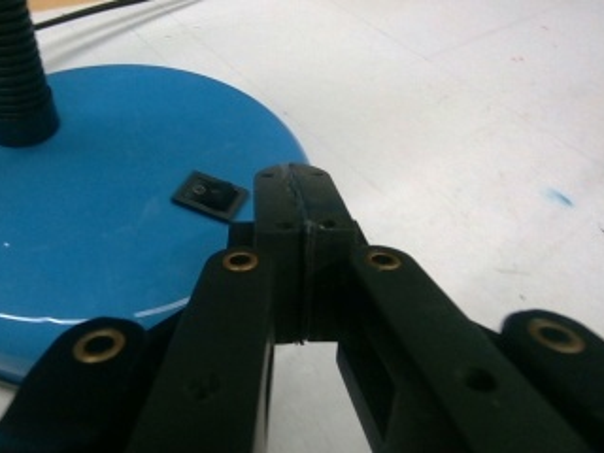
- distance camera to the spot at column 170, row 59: 22.3 centimeters
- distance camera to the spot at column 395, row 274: 6.9 centimeters
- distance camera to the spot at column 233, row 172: 14.2 centimeters
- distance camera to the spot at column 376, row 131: 21.3 centimeters
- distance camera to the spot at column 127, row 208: 12.4 centimeters
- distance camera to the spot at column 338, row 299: 7.8 centimeters
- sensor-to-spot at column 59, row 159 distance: 13.2 centimeters
